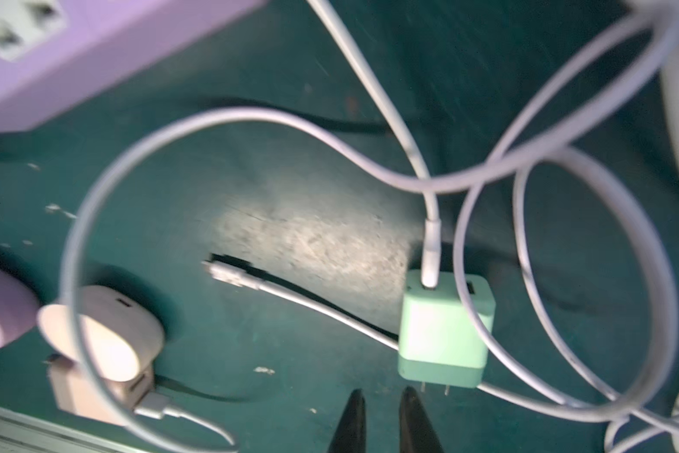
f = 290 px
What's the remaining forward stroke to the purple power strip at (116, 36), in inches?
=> The purple power strip at (116, 36) is 2.5 inches ahead.
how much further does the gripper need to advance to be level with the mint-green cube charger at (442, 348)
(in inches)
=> About 1.5 inches along the axis.
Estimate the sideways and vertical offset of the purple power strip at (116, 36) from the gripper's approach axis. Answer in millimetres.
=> To line the gripper up with the purple power strip at (116, 36) in its own frame, it should move 97 millimetres to the left and 103 millimetres up.
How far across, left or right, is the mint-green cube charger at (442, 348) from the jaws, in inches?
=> I'd say 1.1 inches to the right.
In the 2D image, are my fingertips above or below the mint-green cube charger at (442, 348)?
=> The fingertips appear below the mint-green cube charger at (442, 348) in the 2D image.
